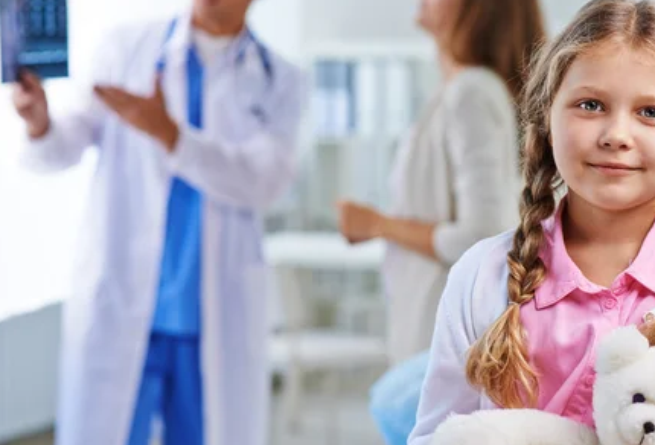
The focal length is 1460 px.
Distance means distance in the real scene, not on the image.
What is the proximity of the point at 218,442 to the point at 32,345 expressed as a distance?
5.77 feet

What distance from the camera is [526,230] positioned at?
1.17 metres

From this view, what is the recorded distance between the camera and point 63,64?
2472mm

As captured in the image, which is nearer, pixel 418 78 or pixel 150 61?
pixel 150 61

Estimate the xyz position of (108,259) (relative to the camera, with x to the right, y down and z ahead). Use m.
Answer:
(-0.38, 0.07, 2.58)

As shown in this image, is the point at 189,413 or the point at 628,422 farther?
the point at 189,413

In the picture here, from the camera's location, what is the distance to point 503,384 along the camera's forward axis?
109 centimetres

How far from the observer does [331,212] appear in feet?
17.1

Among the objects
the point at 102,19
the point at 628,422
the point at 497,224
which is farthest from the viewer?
the point at 102,19

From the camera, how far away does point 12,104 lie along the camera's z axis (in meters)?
2.47

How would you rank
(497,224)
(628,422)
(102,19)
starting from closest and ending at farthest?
(628,422), (497,224), (102,19)

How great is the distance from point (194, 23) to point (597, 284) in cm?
167

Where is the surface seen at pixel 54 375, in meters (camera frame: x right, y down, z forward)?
(-0.82, 0.46, 4.39)

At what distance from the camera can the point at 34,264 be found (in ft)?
8.79

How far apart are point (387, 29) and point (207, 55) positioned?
315 centimetres

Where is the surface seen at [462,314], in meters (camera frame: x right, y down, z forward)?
(0.11, 0.07, 1.15)

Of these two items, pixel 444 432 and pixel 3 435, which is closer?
pixel 444 432

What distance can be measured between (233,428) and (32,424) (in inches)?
72.2

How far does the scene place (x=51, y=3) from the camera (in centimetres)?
240

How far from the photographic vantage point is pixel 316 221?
522 centimetres

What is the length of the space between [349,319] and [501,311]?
4.15 meters

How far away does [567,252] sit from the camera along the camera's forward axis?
1157 mm

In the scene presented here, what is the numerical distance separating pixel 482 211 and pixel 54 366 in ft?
7.71
